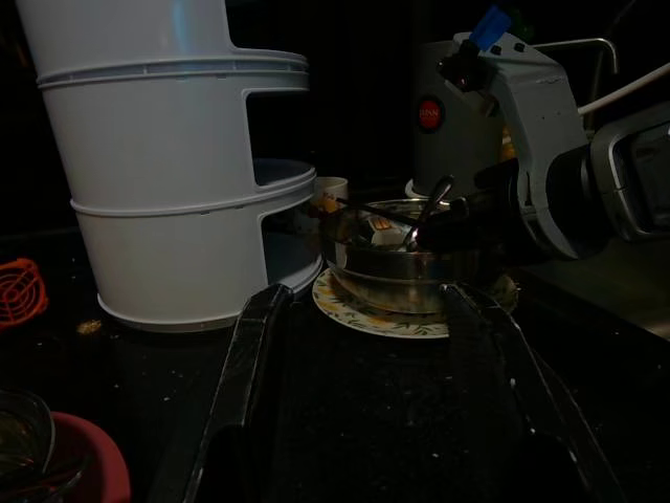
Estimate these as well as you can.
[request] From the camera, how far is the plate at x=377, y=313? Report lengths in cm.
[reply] approx. 38.2 centimetres
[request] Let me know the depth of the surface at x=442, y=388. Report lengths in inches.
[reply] approx. 11.3 inches
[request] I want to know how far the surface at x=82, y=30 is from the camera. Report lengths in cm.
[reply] approx. 29.9 centimetres
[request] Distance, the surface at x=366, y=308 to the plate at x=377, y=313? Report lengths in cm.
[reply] approx. 1.4 centimetres
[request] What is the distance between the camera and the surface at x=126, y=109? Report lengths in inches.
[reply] approx. 12.2 inches
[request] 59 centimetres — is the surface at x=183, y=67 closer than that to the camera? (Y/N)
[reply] Y
